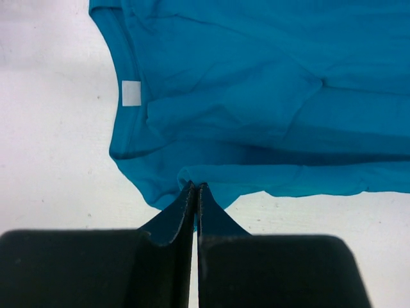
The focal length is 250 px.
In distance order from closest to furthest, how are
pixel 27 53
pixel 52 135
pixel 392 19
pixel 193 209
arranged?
1. pixel 193 209
2. pixel 392 19
3. pixel 27 53
4. pixel 52 135

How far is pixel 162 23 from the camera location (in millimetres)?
245

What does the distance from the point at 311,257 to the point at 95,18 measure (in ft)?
0.958

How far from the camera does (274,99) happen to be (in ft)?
0.837

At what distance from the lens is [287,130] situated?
0.271 metres

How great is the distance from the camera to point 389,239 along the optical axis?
32.6cm

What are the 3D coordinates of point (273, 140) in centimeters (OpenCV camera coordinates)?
(7.2, -1.7, 27.9)

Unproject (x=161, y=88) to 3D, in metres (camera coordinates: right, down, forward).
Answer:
(-0.051, -0.072, 0.267)

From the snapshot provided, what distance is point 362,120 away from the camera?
10.66 inches

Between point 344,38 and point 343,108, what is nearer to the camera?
point 344,38

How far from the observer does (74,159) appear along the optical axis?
0.299 metres

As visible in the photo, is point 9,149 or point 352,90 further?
point 9,149

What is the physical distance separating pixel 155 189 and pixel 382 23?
0.294 metres

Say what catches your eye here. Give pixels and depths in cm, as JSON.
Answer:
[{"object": "small pale label", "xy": [130, 93], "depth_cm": 26.3}, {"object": "t-shirt", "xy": [269, 96], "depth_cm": 25.4}]

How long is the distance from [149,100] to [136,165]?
7.5 centimetres

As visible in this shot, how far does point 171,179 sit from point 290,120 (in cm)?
14.9

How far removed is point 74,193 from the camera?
1.031 ft

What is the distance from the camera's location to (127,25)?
0.240m
